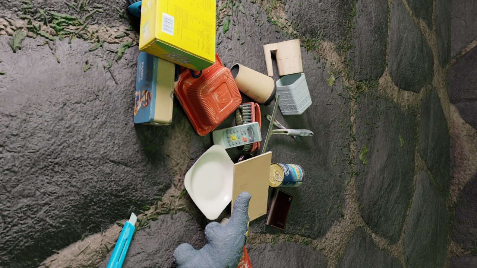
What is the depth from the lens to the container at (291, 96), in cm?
111.5
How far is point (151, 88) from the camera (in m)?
0.750
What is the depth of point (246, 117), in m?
0.966
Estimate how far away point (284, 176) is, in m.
1.053
